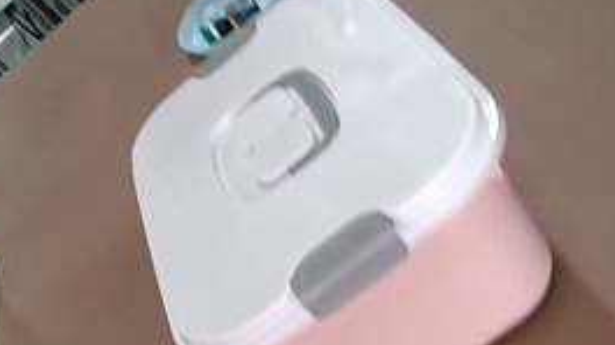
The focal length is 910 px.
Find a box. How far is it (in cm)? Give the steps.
Location: (348, 245)
Edges: (173, 331), (488, 94)
Size in the image = √((488 − 173)² + (331 − 94)²) = 394 px
True size ≈ 23.4 cm
Distance from the camera = focal length × true size / size in the image = 910 × 23.4 / 394 = 54.0 cm
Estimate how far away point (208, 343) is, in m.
0.542
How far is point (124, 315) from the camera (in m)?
0.901
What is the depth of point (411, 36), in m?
0.591
